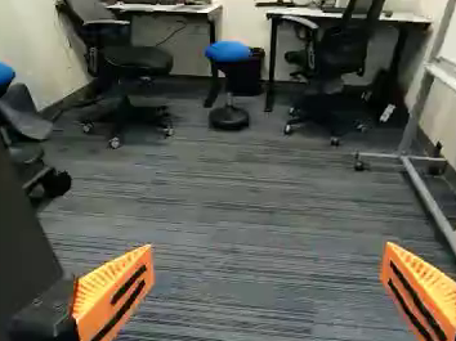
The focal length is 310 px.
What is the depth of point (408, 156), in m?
1.946
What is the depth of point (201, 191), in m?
1.747
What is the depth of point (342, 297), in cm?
121.8
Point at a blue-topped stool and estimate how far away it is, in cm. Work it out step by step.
Position in the image: (236, 59)
Edge pixels: (232, 130), (234, 41)
Size in the image = √((234 − 232)² + (130 − 41)²) = 89 px
Physical size ≈ 62.4 cm
Depth = focal length × physical size ÷ size in the image = 310 × 62.4 ÷ 89 = 217.3 cm
